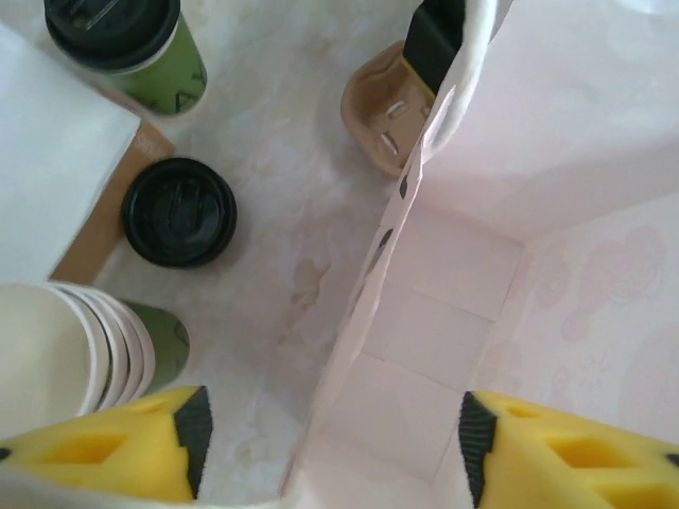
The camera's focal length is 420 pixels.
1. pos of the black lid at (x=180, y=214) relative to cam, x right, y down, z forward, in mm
[-127, -36, 349]
